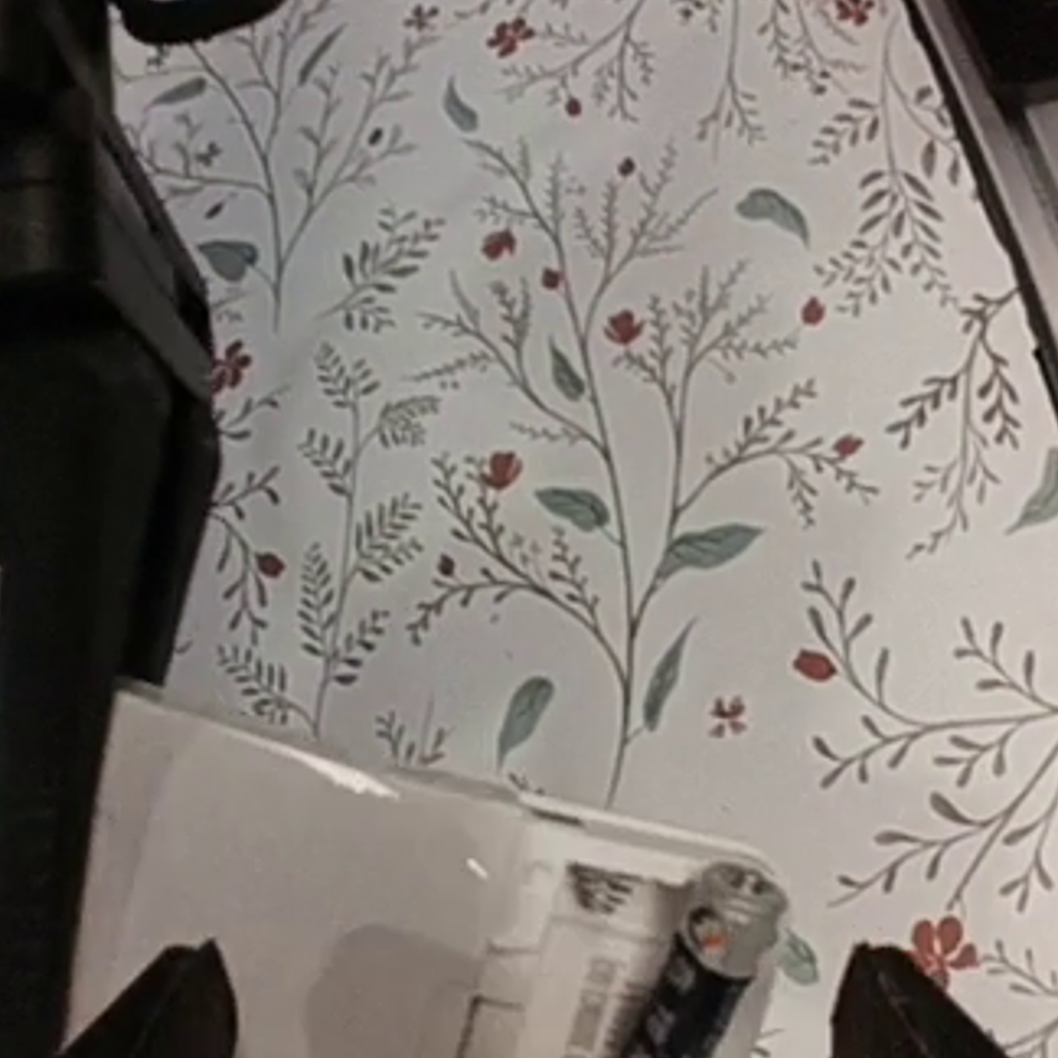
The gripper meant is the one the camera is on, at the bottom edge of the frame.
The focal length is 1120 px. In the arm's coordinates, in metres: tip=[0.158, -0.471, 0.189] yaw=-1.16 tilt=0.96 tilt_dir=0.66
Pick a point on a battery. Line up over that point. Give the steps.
Battery: pixel (729, 929)
Going straight down, the gripper lands at: (603, 1007)
Offset right in the image ≈ 0.014 m
Offset up in the image ≈ 0.008 m
Image right, in the arm's axes = (cos(yaw), sin(yaw)) = (cos(-1.16), sin(-1.16)) = (0.399, -0.917)
Image up, in the arm's axes = (-sin(yaw), cos(yaw)) = (0.917, 0.399)
Move = offset right * image right + offset up * image up = 0.014 * (0.399, -0.917) + 0.008 * (0.917, 0.399) = (0.013, -0.010) m
Goal = tip + move = (0.158, -0.471) + (0.013, -0.010) = (0.171, -0.481) m
Distance to move = sqrt(0.013^2 + (-0.010)^2) = 0.016 m
Lined up before the move (within 0.02 m)? 0.016 < 0.02, so yes
